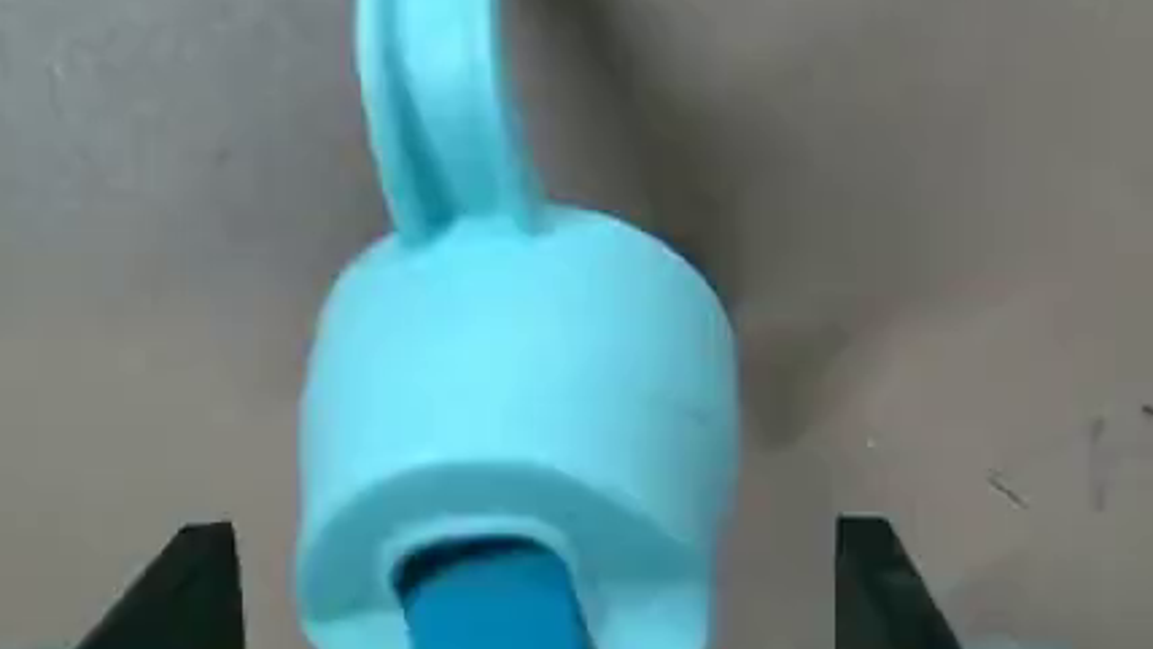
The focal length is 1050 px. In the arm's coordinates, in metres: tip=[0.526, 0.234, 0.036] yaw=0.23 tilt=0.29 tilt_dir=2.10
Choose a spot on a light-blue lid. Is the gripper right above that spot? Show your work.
Light-blue lid: pixel (521, 448)
Spot straight below the gripper: (544, 536)
Gap right in the picture ≈ 0.003 m
Gap up in the picture ≈ 0.017 m
Picture right, in the arm's axes = (cos(yaw), sin(yaw)) = (cos(0.23), sin(0.23)) = (0.974, 0.228)
Picture up, in the arm's axes = (-sin(yaw), cos(yaw)) = (-0.228, 0.974)
Move = gap right · picture right + gap up · picture up = 0.003 · (0.974, 0.228) + 0.017 · (-0.228, 0.974) = (-0.001, 0.017) m
Target = tip + move = (0.526, 0.234) + (-0.001, 0.017) = (0.525, 0.251) m
Length of the move = √((-0.001)² + 0.017²) = 0.017 m
Lined up (within 0.02 m)? 0.017 < 0.02, so yes
